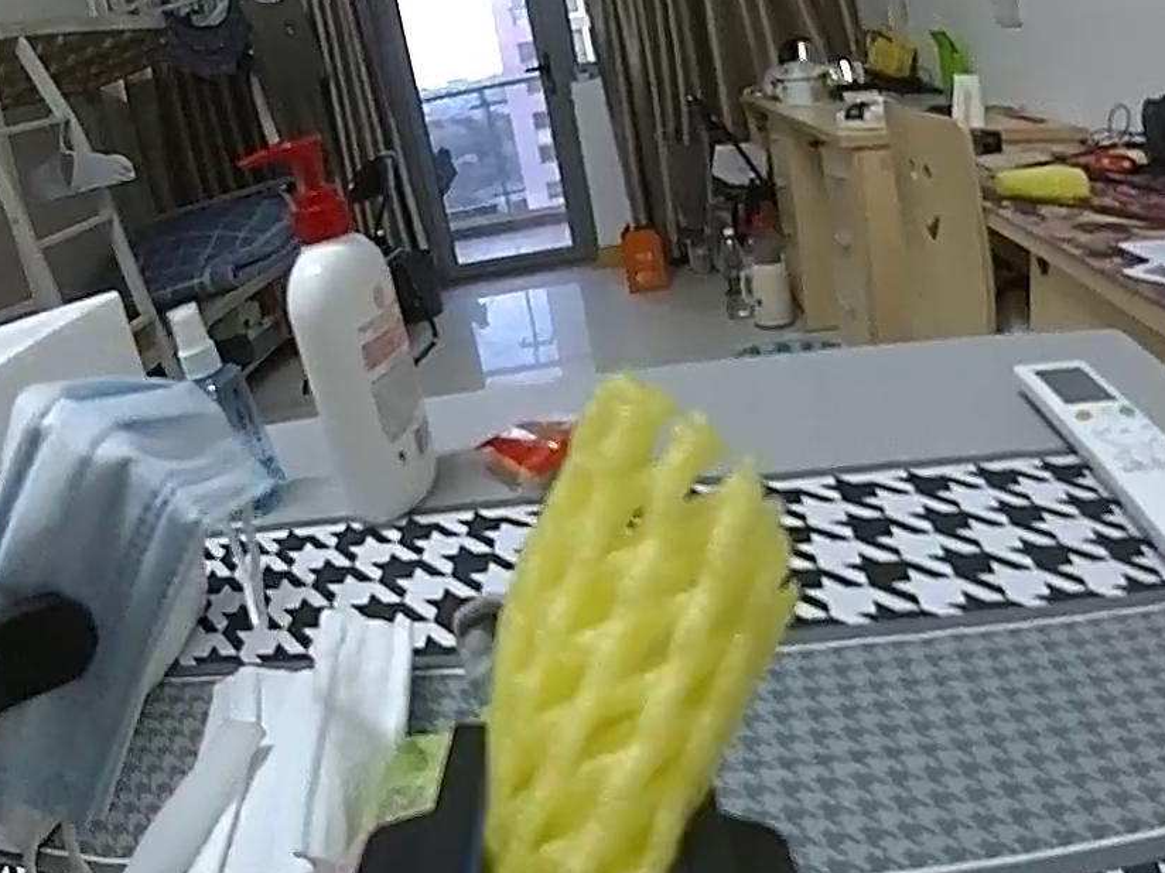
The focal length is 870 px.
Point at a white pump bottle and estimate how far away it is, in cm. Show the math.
Location: (361, 359)
Opposite edges: (296, 343), (401, 313)
Size in the image = √((401 - 296)² + (343 - 313)²) = 109 px
True size ≈ 5.2 cm
Depth = focal length × true size / size in the image = 870 × 5.2 / 109 = 41.5 cm
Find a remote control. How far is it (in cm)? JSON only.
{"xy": [1131, 451], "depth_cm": 33.6}
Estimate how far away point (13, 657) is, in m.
0.118
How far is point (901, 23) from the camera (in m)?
2.471
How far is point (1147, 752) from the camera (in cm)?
21.9
